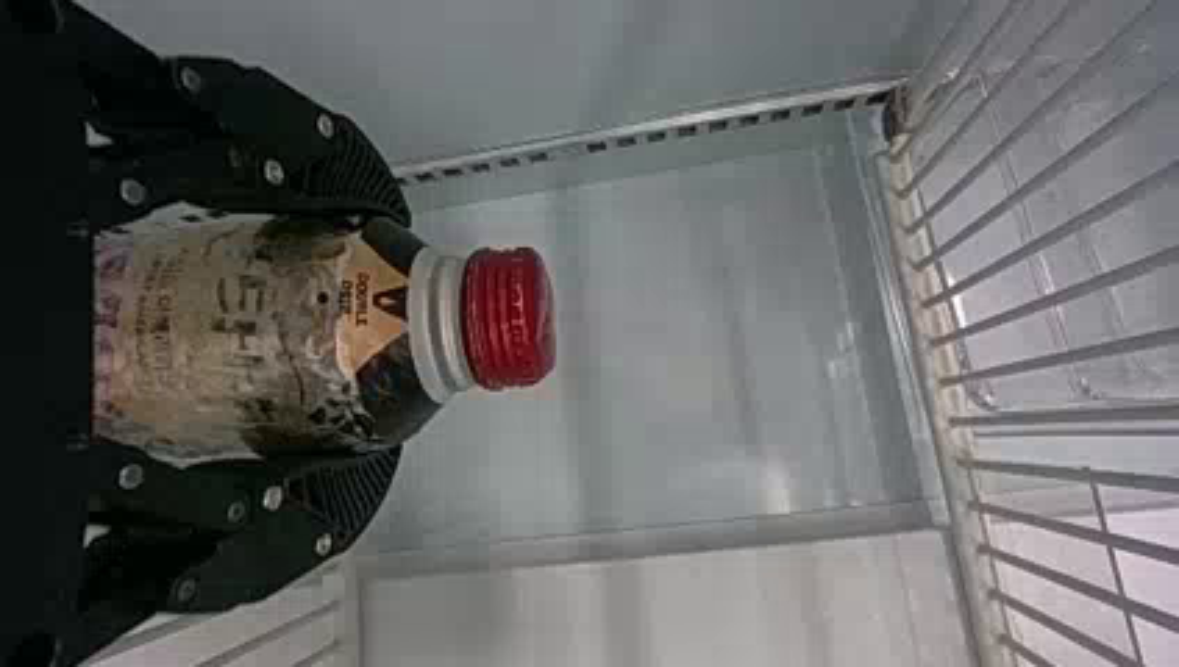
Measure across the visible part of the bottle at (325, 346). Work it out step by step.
Real size ≈ 5.4 cm
Edge pixels: (325, 220), (325, 451)
Size in pixels = 451 - 220 = 231 px
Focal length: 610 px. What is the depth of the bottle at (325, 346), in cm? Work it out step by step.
Distance from the camera = focal length × real size / size in pixels = 610 × 5.4 / 231 = 14.3 cm
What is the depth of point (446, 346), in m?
0.134
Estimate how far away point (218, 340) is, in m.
0.134
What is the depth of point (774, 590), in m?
0.261
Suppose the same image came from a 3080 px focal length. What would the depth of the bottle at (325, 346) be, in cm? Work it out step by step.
Distance from the camera = focal length × real size / size in pixels = 3080 × 5.4 / 231 = 72.0 cm
